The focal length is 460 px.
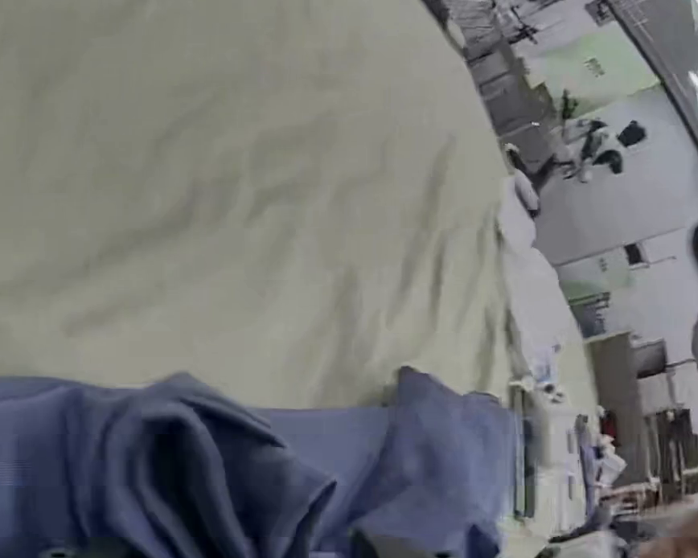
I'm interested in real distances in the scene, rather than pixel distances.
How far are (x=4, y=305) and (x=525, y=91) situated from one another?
16.402 ft

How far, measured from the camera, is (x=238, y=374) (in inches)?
7.29

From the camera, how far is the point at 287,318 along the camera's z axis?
22.1 cm

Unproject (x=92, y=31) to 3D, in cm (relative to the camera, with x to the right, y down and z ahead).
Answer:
(-10.6, -11.4, 16.3)

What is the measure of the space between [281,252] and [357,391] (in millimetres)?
92

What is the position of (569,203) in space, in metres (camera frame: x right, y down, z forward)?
(2.370, -0.827, 4.591)

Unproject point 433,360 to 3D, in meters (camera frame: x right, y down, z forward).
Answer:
(0.067, 0.062, 0.354)

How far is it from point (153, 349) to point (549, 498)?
0.62m

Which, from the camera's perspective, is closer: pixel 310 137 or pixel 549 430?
pixel 310 137

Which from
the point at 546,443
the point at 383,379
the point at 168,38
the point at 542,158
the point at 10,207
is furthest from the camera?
the point at 542,158

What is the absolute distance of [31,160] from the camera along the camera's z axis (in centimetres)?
12.7

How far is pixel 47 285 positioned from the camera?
0.402 feet

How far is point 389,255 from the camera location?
13.28 inches

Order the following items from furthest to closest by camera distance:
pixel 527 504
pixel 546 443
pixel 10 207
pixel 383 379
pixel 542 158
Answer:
pixel 542 158 → pixel 546 443 → pixel 527 504 → pixel 383 379 → pixel 10 207

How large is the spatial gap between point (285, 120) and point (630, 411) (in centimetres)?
364.4

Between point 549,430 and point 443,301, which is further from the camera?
point 549,430

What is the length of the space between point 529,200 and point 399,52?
3870 millimetres

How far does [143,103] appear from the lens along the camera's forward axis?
7.00 inches

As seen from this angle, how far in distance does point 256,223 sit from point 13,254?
0.12 m

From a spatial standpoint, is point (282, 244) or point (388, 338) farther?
point (388, 338)

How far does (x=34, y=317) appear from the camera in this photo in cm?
11.7

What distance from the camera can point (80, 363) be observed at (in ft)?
0.42

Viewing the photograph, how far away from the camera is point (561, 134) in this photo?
4.00 m
